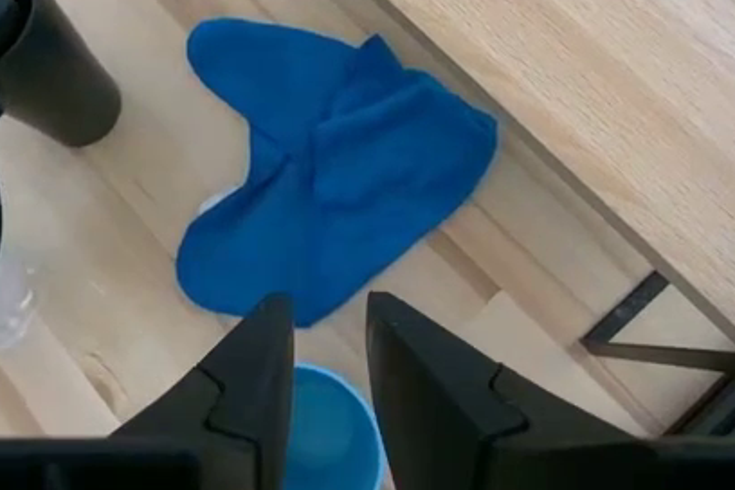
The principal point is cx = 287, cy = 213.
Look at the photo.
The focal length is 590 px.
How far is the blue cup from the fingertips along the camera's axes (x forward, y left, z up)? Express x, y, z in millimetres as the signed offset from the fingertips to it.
(228, -20, -124)
